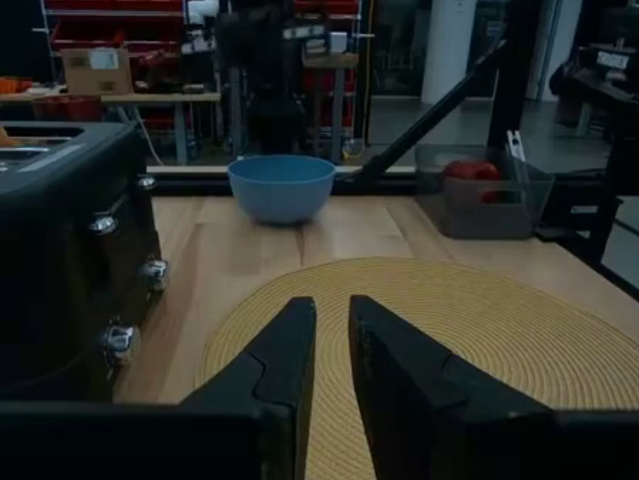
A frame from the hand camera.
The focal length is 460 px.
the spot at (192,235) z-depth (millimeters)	596
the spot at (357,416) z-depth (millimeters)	318
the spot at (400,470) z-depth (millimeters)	74
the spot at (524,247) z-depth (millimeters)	603
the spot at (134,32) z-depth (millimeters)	3773
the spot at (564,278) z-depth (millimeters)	526
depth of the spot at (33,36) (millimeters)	3662
